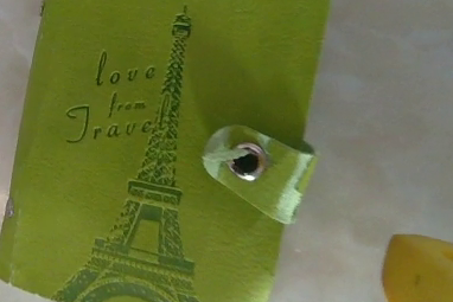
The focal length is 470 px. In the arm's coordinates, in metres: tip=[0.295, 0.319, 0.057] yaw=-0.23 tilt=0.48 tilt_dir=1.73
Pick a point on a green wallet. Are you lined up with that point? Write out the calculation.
Green wallet: pixel (164, 161)
Spot straight below the gripper: (198, 218)
Error right in the image ≈ -0.009 m
Error up in the image ≈ 0.014 m
Image right, in the arm's axes = (cos(yaw), sin(yaw)) = (cos(-0.23), sin(-0.23)) = (0.974, -0.228)
Image up, in the arm's axes = (-sin(yaw), cos(yaw)) = (0.228, 0.974)
Move = error right × image right + error up × image up = -0.009 × (0.974, -0.228) + 0.014 × (0.228, 0.974) = (-0.006, 0.016) m
New position = tip + move = (0.295, 0.319) + (-0.006, 0.016) = (0.289, 0.335) m
Distance to move = √((-0.006)² + 0.016²) = 0.017 m
Lined up (within 0.02 m)? 0.017 < 0.02, so yes
